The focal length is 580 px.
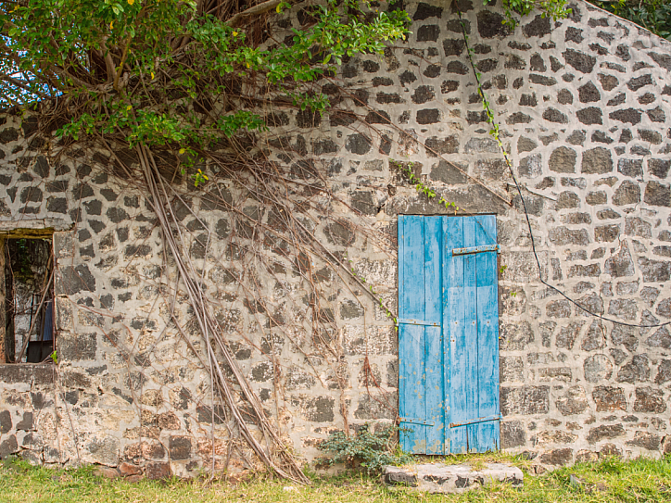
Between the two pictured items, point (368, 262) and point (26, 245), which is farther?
point (26, 245)

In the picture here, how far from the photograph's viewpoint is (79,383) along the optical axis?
15.3 ft

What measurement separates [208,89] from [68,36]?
1258mm

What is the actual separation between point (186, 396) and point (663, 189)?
4252 mm

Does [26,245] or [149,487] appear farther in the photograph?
[26,245]

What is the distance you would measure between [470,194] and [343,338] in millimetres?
1573

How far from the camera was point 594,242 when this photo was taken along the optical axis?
490 cm

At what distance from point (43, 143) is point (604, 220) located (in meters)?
4.73

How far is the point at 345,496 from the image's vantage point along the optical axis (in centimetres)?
425

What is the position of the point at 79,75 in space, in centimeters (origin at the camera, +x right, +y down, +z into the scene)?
(-208, -143, 456)

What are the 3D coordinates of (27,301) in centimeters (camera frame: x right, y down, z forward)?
(-411, 67, 752)

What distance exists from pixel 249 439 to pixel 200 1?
3.45 meters

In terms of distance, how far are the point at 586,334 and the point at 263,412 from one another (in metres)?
2.69

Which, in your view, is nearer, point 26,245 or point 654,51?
point 654,51

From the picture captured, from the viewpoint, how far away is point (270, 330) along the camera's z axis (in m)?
4.71

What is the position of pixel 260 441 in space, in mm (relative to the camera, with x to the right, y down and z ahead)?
(-603, 1524, 4670)

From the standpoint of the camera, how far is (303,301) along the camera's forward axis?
186 inches

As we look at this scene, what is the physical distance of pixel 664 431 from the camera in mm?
4880

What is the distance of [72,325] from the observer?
185 inches

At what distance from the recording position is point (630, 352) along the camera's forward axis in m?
4.89

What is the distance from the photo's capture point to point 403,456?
4.63 metres
